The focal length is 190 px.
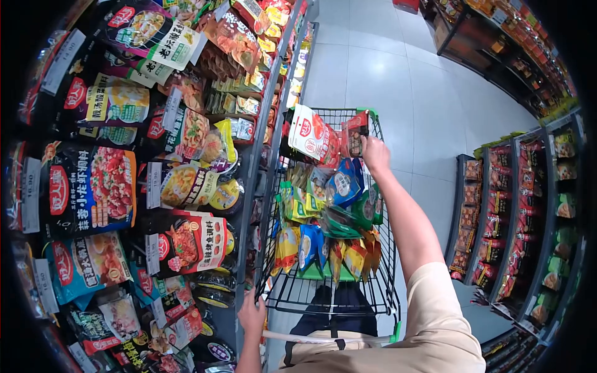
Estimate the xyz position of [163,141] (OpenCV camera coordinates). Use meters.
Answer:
(-0.423, -0.155, 0.469)

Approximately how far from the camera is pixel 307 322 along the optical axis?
737 mm

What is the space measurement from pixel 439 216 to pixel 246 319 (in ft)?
5.143

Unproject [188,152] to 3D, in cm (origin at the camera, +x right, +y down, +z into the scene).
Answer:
(-38.3, -13.4, 56.9)

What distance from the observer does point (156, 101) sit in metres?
0.409

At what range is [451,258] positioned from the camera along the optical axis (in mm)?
1128

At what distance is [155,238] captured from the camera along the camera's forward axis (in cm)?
34.3

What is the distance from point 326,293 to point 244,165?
95.0 centimetres

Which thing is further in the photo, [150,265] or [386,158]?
[386,158]

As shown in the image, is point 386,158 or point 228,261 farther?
point 228,261

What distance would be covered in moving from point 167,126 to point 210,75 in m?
0.470

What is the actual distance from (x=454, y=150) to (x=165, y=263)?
210.9 centimetres

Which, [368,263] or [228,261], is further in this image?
[228,261]

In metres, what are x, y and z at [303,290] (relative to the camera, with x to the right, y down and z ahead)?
(0.028, 0.708, 1.241)

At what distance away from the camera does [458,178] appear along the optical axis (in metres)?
1.191

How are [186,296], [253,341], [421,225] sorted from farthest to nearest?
[186,296] → [253,341] → [421,225]

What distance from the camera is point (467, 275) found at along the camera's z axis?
87.9 centimetres

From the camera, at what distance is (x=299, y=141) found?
2.151 feet

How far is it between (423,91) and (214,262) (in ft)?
6.795

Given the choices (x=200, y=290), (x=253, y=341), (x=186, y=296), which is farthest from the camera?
(x=200, y=290)

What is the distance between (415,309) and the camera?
0.213 meters

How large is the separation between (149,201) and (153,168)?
72 millimetres

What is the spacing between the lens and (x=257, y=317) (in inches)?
19.71
